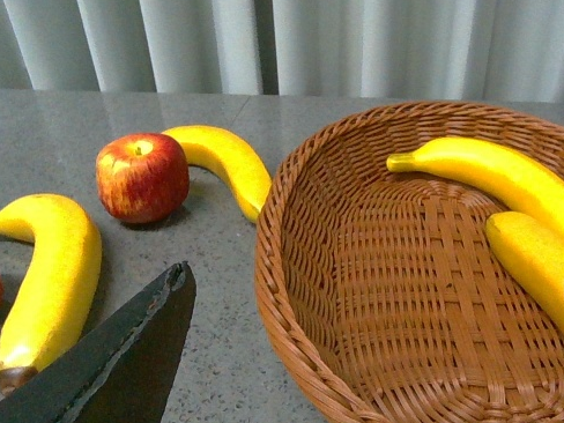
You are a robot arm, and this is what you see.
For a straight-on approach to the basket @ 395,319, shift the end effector 0.032 m right and 0.149 m down.
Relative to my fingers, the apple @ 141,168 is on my left.
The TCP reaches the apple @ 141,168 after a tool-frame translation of 0.152 m left, 0.106 m down and 0.228 m forward.
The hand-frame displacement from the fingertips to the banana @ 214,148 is 0.114 m left, 0.126 m down and 0.299 m forward.
